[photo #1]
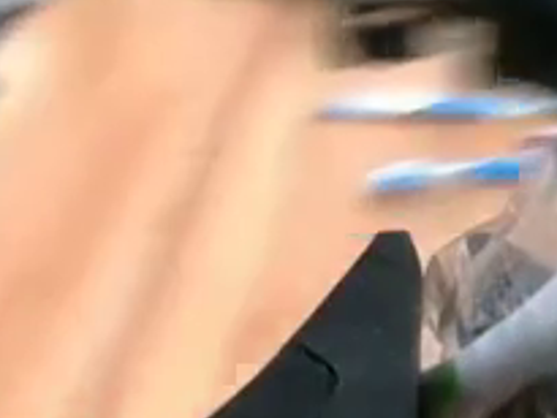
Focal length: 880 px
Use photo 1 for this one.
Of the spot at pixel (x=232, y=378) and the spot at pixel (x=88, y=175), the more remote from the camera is the spot at pixel (x=88, y=175).
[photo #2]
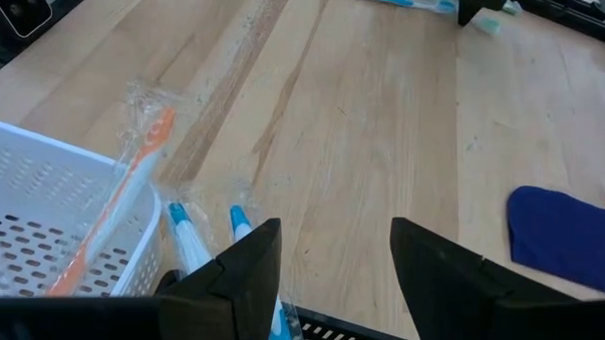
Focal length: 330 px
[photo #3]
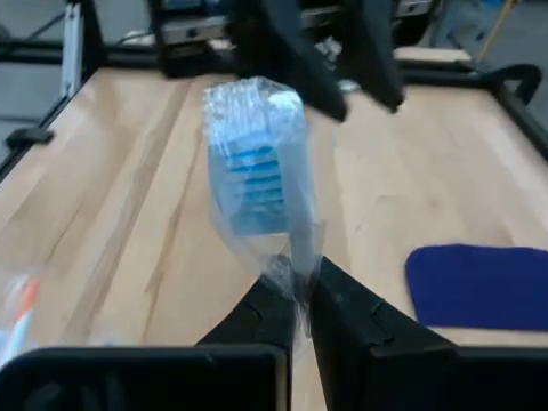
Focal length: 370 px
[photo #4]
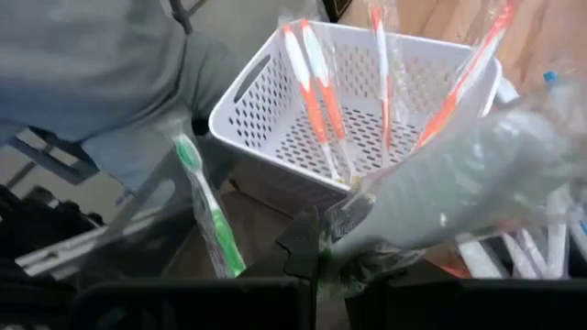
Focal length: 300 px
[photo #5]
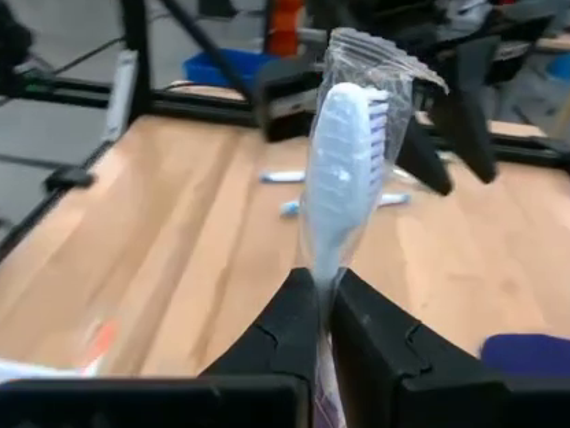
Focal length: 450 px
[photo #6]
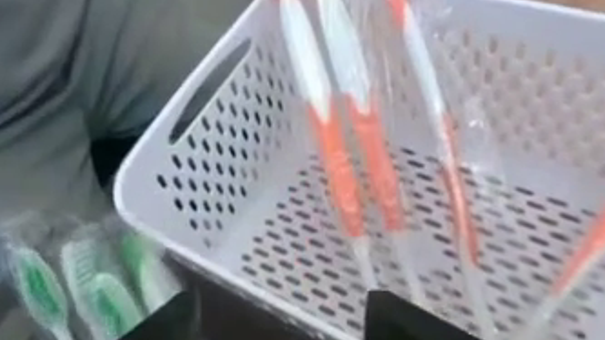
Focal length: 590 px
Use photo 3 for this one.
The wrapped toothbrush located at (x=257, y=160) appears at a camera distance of 3.4in.
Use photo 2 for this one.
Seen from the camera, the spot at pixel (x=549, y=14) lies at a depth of 21.8in.
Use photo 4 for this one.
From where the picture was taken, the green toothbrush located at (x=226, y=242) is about 8.9in away.
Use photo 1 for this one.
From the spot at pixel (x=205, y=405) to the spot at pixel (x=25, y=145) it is 8.4in.
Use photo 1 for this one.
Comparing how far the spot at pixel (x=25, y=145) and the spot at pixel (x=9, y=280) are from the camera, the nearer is the spot at pixel (x=9, y=280).
